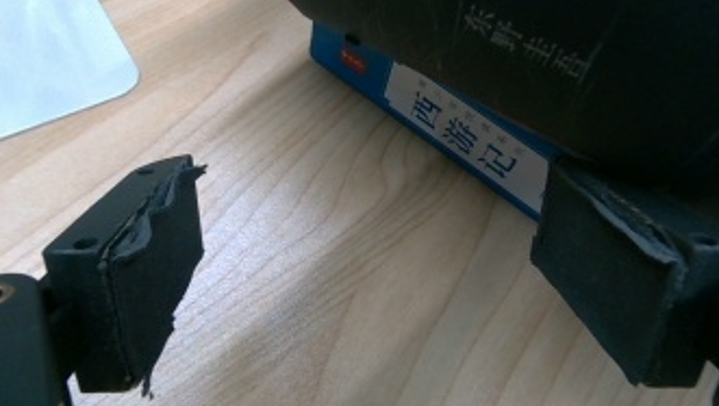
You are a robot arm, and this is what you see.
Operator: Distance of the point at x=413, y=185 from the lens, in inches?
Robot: 6 inches
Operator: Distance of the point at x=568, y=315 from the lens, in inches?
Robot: 5 inches
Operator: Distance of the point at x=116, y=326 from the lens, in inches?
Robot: 3 inches
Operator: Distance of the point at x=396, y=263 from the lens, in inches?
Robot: 5 inches
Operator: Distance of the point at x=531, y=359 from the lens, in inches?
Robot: 5 inches
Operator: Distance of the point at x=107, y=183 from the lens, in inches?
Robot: 5 inches
